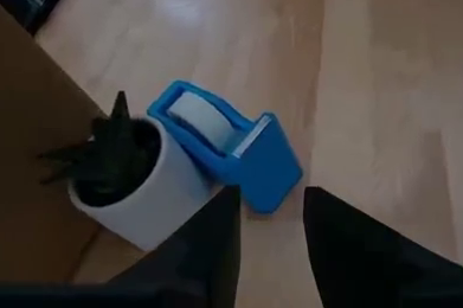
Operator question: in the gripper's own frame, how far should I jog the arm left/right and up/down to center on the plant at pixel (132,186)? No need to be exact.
It's 8 cm left and 6 cm down.
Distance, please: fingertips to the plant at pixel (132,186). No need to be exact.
Something like 16 cm.
